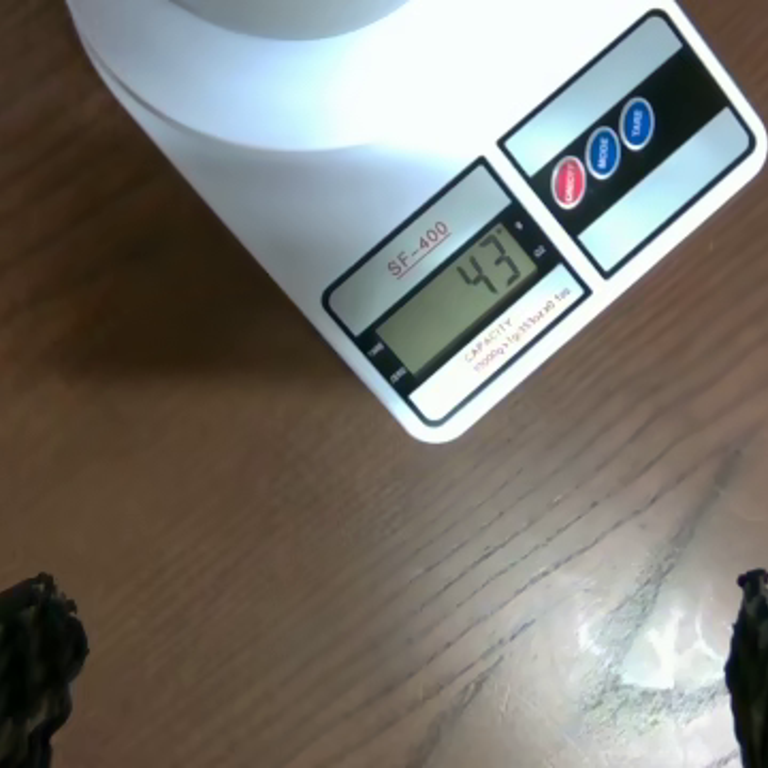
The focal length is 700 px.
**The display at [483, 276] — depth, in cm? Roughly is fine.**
22 centimetres

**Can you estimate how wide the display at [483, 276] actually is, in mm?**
19 millimetres

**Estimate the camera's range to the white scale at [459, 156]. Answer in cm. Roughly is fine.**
21 centimetres

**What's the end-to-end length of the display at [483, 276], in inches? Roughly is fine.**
2 inches

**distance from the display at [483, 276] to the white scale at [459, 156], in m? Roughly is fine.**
0.04 metres

